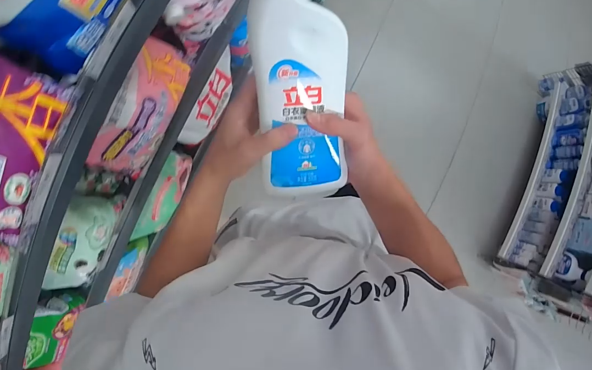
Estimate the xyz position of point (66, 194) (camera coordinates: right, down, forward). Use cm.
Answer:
(-31.3, 1.5, 38.5)

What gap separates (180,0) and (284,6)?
0.250 metres

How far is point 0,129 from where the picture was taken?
0.258m

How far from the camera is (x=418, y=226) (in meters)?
0.403

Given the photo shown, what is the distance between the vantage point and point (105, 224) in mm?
620

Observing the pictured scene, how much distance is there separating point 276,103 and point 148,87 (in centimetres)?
31.8

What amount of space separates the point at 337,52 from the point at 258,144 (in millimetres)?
117

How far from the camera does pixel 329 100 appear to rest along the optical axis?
319mm

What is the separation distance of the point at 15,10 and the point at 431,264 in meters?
0.562

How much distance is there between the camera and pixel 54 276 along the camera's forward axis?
571mm

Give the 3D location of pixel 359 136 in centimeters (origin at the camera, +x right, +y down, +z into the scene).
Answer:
(6.2, -4.6, 32.1)

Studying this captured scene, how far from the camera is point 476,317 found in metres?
0.245

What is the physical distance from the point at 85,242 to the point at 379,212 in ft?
1.855

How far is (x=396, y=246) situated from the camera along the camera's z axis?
43.1 cm

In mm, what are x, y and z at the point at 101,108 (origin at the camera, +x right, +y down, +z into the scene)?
(-251, -100, 378)

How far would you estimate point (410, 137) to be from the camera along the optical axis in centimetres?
159.6

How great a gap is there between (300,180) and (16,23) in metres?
0.345

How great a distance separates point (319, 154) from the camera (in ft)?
1.126
